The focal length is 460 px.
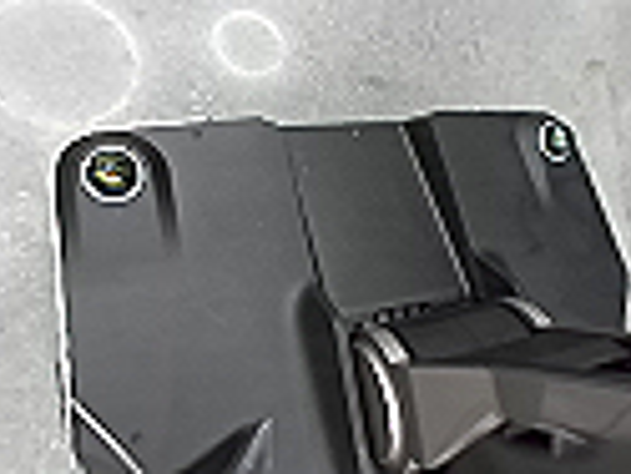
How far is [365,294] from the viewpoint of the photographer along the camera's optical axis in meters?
0.490

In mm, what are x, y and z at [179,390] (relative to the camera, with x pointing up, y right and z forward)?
(-133, -117, 399)

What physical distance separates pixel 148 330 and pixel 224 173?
0.166 metres

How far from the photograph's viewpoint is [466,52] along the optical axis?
3.152 ft

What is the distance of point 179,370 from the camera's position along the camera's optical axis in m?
0.404

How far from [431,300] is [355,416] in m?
0.175

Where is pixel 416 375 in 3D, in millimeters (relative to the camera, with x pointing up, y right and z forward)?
(-102, 75, 335)

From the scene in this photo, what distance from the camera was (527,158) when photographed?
580mm

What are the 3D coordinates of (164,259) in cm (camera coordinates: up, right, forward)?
(-2.1, -13.9, 42.7)

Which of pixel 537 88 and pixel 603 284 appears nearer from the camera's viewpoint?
pixel 603 284

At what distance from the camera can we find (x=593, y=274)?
562 mm

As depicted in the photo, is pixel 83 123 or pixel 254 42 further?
pixel 254 42

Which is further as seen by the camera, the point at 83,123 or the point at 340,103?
the point at 340,103

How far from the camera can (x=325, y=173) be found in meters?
0.541

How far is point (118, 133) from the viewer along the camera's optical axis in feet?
1.449

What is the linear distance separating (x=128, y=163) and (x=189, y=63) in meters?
0.425

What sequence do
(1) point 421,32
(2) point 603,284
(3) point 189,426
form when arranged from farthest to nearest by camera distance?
(1) point 421,32, (2) point 603,284, (3) point 189,426

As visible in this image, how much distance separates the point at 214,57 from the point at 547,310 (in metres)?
0.655

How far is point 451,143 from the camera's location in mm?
558

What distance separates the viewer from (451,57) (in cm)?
94.7

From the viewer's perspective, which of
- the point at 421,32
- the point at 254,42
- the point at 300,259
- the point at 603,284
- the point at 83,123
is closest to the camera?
the point at 300,259

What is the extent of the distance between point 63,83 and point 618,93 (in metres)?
1.172

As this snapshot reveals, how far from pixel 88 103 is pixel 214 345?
0.509 m
